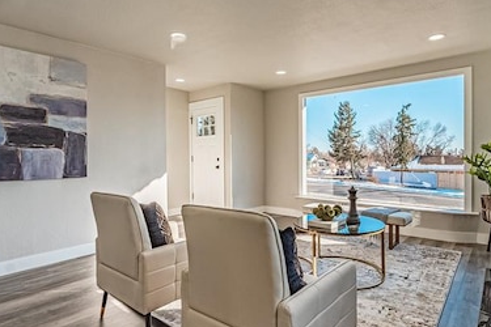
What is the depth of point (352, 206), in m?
3.15
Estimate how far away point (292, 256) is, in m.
1.52
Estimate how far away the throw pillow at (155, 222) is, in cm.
224.2
